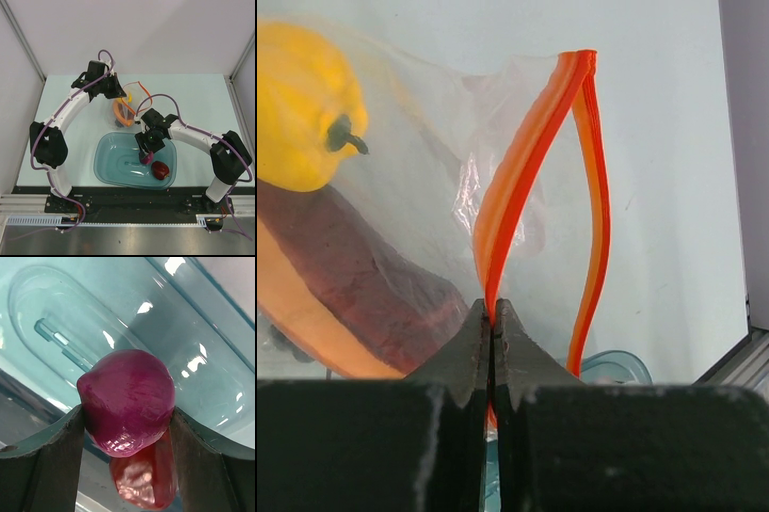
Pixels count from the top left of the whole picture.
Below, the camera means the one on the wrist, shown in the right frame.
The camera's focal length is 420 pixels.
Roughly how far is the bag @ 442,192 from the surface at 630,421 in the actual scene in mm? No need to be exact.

331

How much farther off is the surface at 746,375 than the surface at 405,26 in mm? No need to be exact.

415

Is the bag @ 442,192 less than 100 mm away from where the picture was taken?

No.

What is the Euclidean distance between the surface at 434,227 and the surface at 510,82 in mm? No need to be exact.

153

